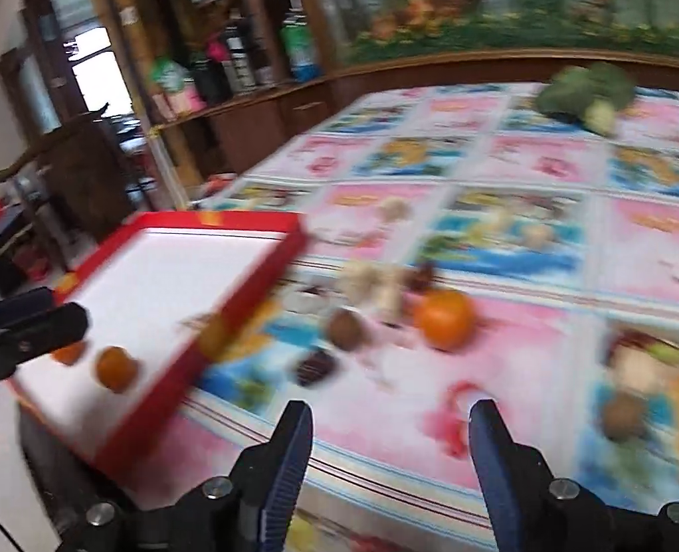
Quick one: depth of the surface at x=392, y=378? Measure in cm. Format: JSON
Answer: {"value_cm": 21.4}
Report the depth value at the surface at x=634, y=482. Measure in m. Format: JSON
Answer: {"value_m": 0.122}
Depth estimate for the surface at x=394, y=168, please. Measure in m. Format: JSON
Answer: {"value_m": 0.449}
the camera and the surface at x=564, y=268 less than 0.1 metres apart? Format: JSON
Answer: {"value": false}
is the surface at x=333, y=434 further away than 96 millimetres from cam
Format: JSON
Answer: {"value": true}
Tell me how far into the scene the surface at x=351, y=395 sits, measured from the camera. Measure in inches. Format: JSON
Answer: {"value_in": 8.4}
